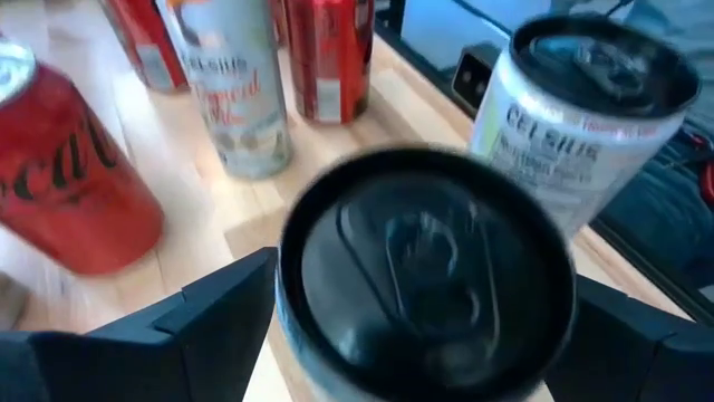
<question>Up or down, in the image from the gripper's camera, to point the fingers at the smooth red can at (135, 16)?</question>
<answer>up</answer>
<question>From the tips of the fingers, how far is it to the silver can at (594, 89)? Give it in centimetres. No need to be exact.</question>
<answer>approximately 8 centimeters</answer>
<question>Is the smooth red can at (135, 16) left or right of the gripper, and by how much? Give it in centimetres. No need to be exact.</question>
<answer>19 centimeters to the left</answer>
<question>Given the gripper's current pointing direction, how far ahead of the fingertips is the smooth red can at (135, 16)? Give it in centimetres. No need to be exact.</question>
<answer>approximately 21 centimeters</answer>
